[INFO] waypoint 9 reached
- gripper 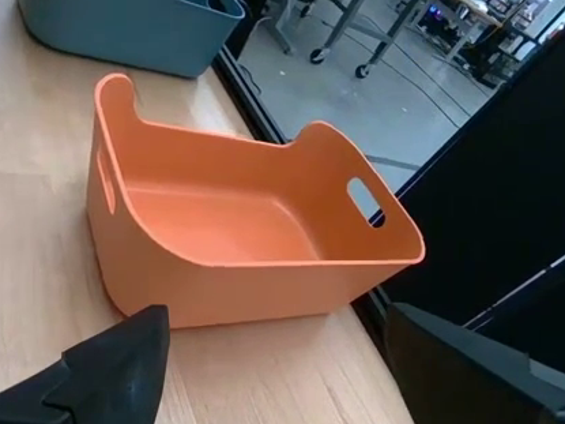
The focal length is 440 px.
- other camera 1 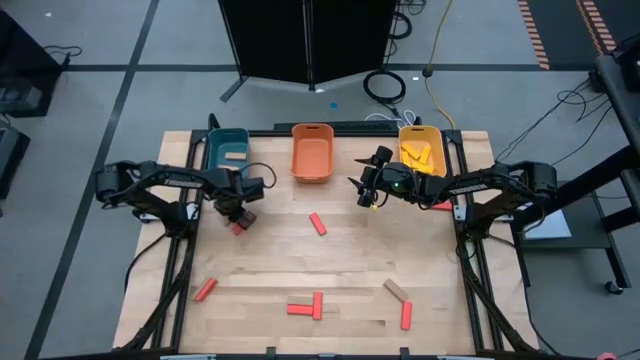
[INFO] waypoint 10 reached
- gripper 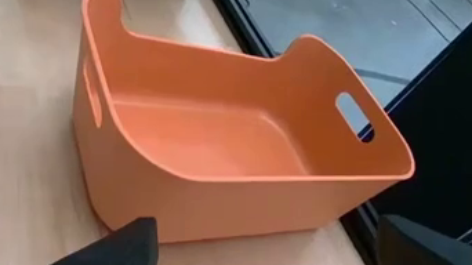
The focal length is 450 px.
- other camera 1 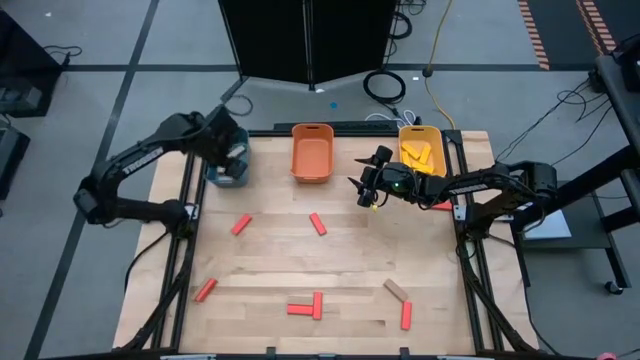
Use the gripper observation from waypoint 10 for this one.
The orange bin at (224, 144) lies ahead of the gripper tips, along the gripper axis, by 22.2cm.
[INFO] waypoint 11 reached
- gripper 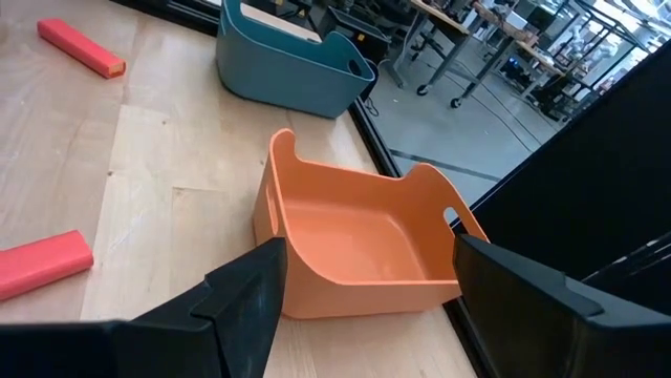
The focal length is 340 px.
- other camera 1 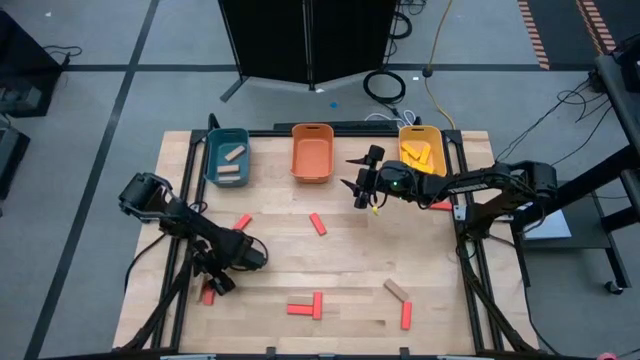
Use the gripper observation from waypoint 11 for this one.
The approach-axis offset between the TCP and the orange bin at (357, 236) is 21.3cm.
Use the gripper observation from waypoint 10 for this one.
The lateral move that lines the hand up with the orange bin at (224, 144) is 1.3cm to the left.
